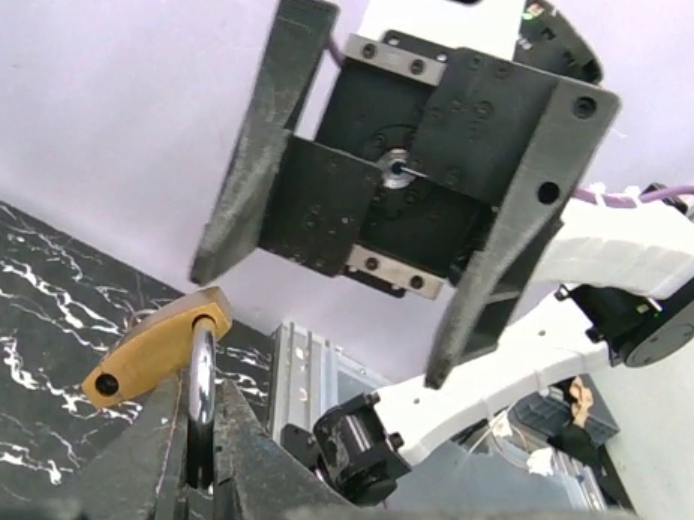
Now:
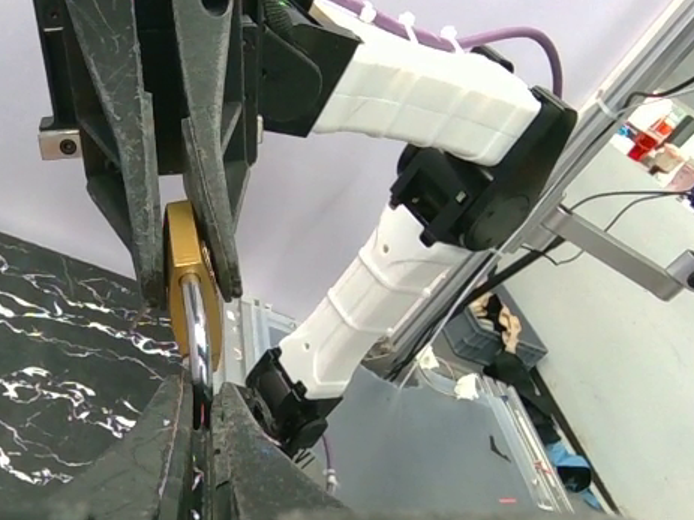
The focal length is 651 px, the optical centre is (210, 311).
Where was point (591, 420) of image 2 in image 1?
[661, 510]
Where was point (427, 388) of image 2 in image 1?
[498, 457]
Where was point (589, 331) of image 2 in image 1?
[668, 415]
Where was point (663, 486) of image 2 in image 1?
out of view
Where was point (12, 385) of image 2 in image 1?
[72, 398]
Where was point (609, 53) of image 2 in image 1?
out of view
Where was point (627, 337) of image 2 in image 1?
out of view
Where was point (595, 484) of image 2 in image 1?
out of view
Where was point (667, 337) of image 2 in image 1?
out of view
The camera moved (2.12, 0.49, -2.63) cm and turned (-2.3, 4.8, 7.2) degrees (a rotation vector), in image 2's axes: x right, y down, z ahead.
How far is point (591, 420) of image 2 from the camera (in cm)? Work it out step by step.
In image 1: (661, 510)
Lens distortion: too large to triangulate
Depth by eye ≈ 260.2 cm
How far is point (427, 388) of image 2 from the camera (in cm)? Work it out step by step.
In image 1: (498, 457)
Lens distortion: small
Without the rotation = (498, 457) rotated by (2.3, -4.8, -7.2) degrees = (447, 393)
Shift in x = 447 - 427 = 20 px
Pixels from centre = 447 - 210 = 237 px
Depth = (focal length · move right - pixels from centre · move ahead) / shift = (651 · 2.12 - 237 · (-2.63)) / 20 = (1380.12 - (-623.31)) / 20 = 2003.43 / 20 = 100.2 cm
